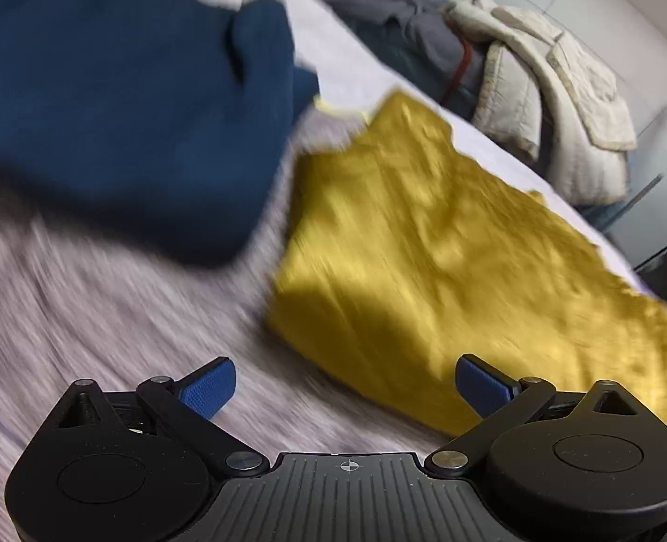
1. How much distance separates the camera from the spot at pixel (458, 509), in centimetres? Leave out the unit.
4.6
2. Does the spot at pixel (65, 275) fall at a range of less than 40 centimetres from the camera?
yep
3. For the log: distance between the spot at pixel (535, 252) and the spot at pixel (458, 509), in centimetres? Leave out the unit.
23.2
